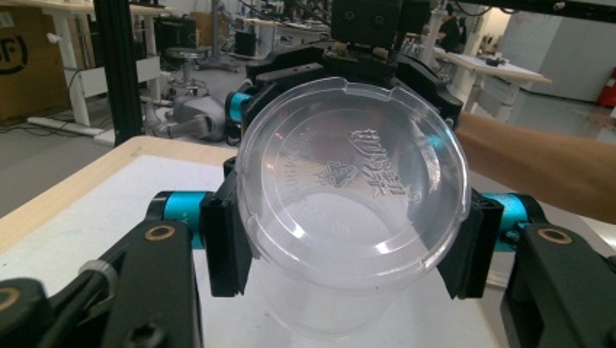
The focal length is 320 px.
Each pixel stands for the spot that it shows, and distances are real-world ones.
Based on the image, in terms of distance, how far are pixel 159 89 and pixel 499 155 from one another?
272.1 cm

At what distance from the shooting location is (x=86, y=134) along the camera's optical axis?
73.68 inches

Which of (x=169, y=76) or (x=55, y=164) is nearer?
(x=55, y=164)

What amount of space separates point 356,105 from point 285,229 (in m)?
0.043

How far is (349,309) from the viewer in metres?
0.112

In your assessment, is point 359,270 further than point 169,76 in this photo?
No

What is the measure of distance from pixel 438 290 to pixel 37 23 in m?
2.534

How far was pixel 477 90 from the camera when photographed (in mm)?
3313

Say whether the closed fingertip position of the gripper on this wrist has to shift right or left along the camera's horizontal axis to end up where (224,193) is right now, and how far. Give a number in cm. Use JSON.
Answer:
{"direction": "left", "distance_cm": 3.2}

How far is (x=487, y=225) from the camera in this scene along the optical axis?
8.1 centimetres

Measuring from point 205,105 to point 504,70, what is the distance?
6.951ft

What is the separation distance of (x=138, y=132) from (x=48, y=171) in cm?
65.5

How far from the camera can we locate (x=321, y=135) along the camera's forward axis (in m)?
0.093

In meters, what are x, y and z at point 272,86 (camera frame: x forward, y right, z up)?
(0.175, -0.020, 0.049)

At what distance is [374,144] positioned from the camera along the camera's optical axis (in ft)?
0.303

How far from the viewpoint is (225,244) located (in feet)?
0.269

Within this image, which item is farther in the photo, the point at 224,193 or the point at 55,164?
the point at 55,164

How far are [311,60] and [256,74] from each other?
41mm

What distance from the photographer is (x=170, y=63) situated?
311.1 centimetres

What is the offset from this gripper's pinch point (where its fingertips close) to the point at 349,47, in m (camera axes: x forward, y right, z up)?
(0.099, 0.018, 0.093)

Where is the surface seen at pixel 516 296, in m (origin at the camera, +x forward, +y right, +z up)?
(0.073, 0.049, -0.029)

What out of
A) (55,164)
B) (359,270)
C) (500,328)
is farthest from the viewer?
(55,164)

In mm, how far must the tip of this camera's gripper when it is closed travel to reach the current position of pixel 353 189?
25

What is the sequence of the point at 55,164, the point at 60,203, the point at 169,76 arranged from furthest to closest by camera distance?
the point at 169,76
the point at 55,164
the point at 60,203

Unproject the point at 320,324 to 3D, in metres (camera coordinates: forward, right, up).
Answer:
(0.124, 0.005, -0.059)

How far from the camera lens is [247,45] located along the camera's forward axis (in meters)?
4.584

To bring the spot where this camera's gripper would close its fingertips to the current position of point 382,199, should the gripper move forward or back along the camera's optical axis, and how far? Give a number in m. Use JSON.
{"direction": "back", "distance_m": 0.026}
